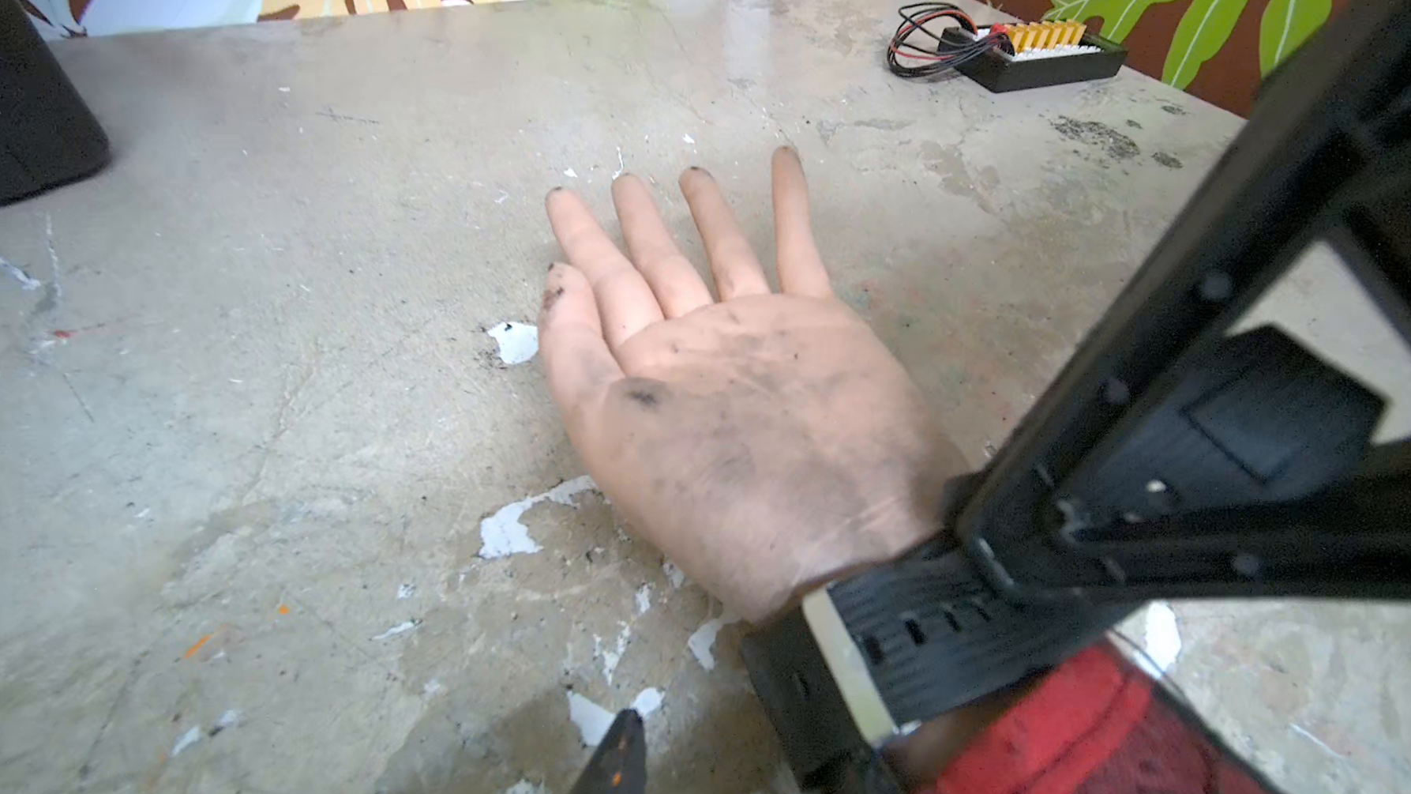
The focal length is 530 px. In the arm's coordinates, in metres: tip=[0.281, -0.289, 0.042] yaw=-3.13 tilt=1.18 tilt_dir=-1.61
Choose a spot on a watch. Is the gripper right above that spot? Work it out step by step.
Watch: at (912, 632)
Going straight down, the gripper lands at: (725, 779)
Error right in the image ≈ 0.026 m
Error up in the image ≈ 0.010 m
Image right, in the arm's axes = (cos(yaw), sin(yaw)) = (cos(-3.13), sin(-3.13)) = (-1.000, -0.012)
Image up, in the arm's axes = (-sin(yaw), cos(yaw)) = (0.012, -1.000)
Move = error right · image right + error up · image up = 0.026 · (-1.000, -0.012) + 0.010 · (0.012, -1.000) = (-0.026, -0.010) m
Goal = tip + move = (0.281, -0.289) + (-0.026, -0.010) = (0.255, -0.299) m
Distance to move = √((-0.026)² + (-0.010)²) = 0.028 m
Lined up (within 0.02 m)? 0.028 ≥ 0.02, so no
